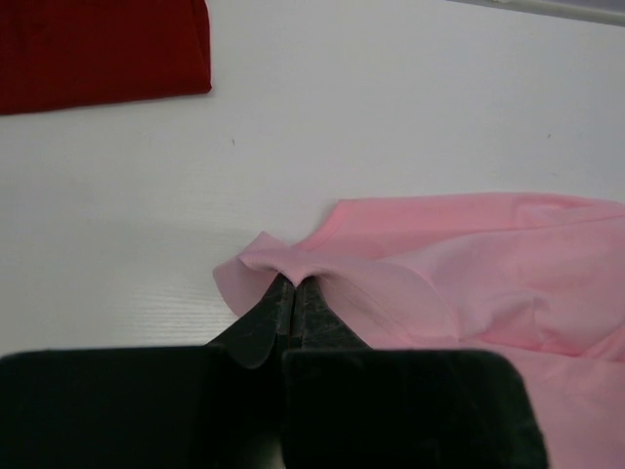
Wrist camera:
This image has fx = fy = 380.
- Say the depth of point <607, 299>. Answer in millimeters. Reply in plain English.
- Point <607, 299> lies at roughly 350 millimeters from the camera.
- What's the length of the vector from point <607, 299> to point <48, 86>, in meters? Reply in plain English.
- Measured point to point, point <607, 299> and point <48, 86> are 0.57 meters apart.
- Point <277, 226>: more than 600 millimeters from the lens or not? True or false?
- false
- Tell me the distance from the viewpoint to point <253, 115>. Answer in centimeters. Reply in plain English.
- Point <253, 115> sits 40 centimeters from the camera.
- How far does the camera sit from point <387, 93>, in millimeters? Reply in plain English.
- In this image, the depth of point <387, 93> is roughly 432 millimeters.
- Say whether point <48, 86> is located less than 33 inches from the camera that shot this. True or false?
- true
